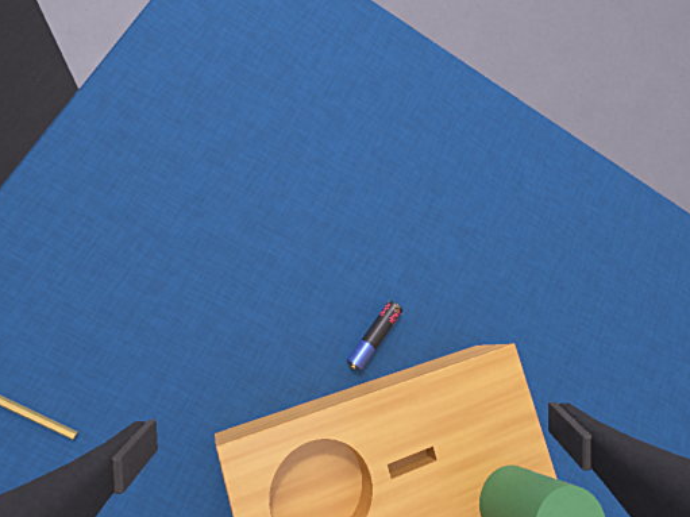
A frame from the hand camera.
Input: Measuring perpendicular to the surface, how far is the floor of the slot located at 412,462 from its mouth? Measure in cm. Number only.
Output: 1.3
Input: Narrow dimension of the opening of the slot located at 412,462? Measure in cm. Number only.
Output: 0.7
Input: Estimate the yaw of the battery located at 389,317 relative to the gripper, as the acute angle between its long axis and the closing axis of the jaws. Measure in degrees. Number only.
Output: 51
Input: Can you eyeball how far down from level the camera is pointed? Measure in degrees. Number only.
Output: 73
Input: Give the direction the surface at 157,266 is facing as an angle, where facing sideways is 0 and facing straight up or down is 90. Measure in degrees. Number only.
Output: 90
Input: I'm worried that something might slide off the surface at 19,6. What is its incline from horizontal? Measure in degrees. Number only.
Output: 90
